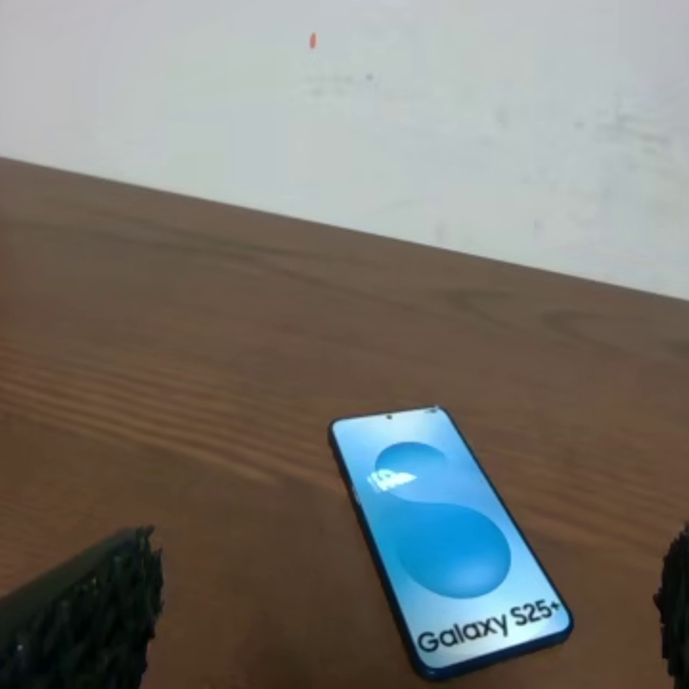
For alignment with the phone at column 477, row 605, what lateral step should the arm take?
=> About 3 cm to the right.
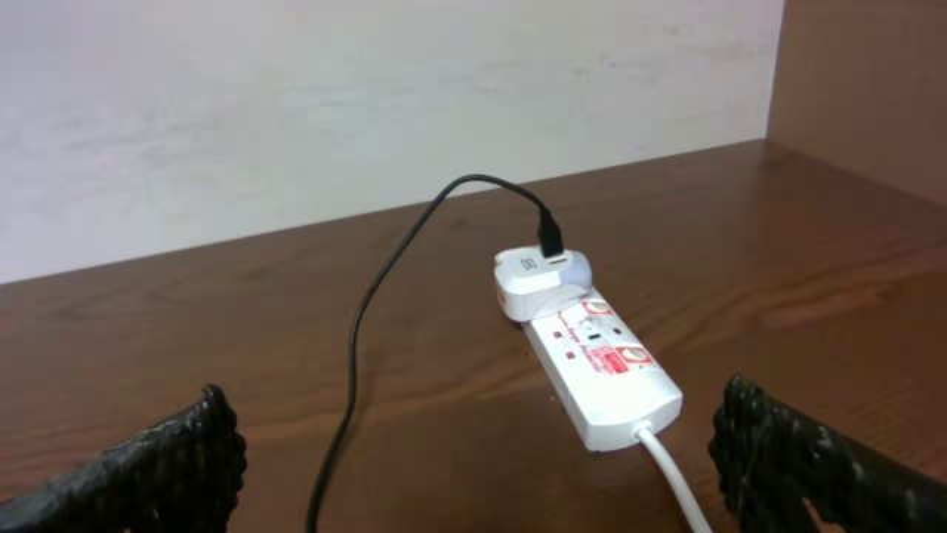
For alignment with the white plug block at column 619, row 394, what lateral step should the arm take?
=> About 9 cm to the right.
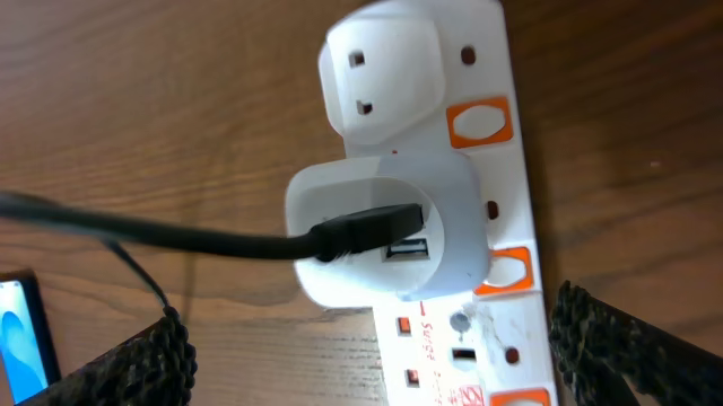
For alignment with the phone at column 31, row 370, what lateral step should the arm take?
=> About 28 cm to the left.
